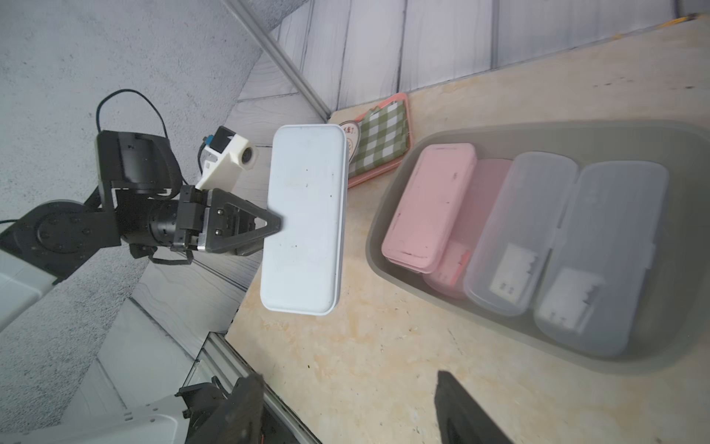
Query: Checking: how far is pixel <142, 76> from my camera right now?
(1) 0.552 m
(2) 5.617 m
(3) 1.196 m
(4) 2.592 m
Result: 1
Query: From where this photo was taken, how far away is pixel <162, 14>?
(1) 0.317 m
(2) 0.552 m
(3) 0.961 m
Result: 2
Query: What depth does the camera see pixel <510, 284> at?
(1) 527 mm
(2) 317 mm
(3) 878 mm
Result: 2
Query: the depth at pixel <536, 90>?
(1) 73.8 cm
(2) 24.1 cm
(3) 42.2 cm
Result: 3
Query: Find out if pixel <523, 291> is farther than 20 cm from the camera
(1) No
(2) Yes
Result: 2
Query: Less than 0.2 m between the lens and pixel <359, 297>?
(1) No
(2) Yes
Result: 1
